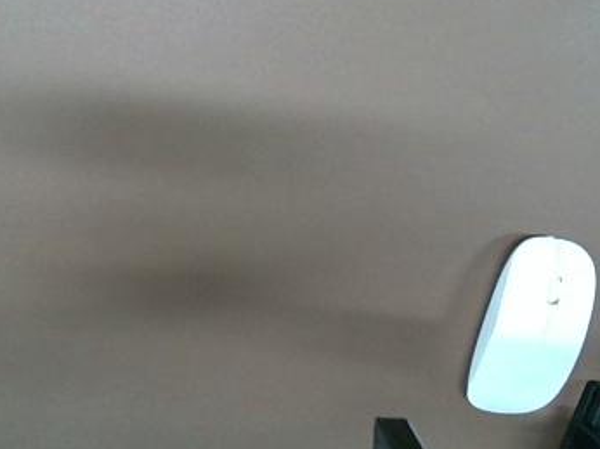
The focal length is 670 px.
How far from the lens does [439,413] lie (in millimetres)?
433

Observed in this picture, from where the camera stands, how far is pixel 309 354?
39.9cm

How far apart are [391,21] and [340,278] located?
0.142 metres

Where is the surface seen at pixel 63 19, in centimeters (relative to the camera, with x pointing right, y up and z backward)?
(-11.4, 9.9, -30.7)

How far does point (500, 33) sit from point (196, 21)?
0.524 ft

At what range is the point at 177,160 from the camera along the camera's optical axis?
34.3cm

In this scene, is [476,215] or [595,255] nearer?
[476,215]

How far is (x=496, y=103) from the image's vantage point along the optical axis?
14.70 inches

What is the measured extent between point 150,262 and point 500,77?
0.212 meters

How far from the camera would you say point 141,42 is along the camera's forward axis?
31.9cm

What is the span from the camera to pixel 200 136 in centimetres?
34.2

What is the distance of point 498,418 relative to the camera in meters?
0.444

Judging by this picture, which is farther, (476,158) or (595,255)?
(595,255)

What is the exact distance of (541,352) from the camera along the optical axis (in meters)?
0.404

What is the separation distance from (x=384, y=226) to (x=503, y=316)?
8.4 centimetres

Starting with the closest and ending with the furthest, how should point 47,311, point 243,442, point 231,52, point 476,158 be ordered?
point 231,52, point 47,311, point 476,158, point 243,442

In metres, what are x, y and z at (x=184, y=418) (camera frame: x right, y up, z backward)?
(-0.068, -0.113, -0.395)

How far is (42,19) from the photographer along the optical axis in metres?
0.305

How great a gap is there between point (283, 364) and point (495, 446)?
154 mm

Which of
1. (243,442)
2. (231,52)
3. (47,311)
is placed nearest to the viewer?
(231,52)

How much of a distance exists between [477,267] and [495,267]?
11mm

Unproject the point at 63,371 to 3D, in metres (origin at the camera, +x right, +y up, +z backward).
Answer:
(-0.132, -0.082, -0.368)

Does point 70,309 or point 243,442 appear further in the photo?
point 243,442
